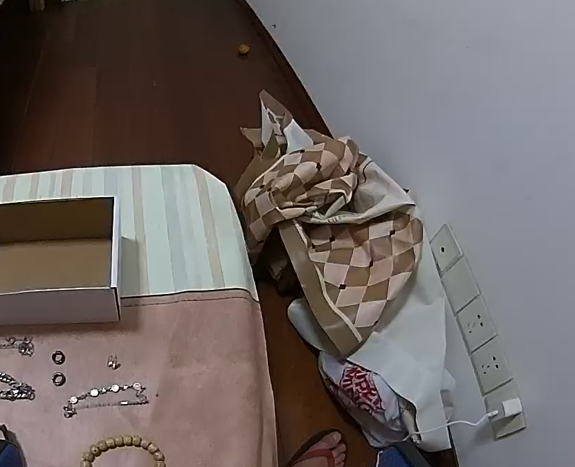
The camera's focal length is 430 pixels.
Relative to the camera, the point at (x=380, y=358) sits at a depth of 77.2 cm.
The point at (x=380, y=255) appears at a camera distance of 86.5 cm.
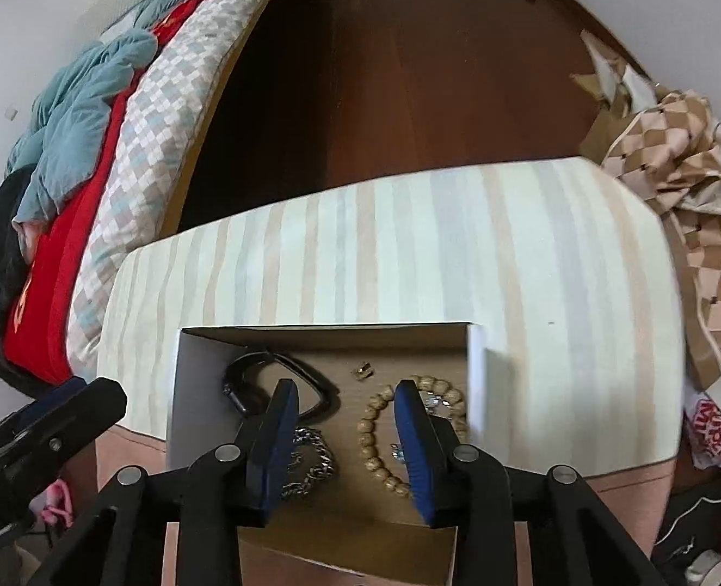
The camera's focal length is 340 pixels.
Relative to the camera, the point at (x=425, y=69) sits at a depth of 86.2 cm.
The point at (x=342, y=126) appears at a camera distance of 90.1 cm.
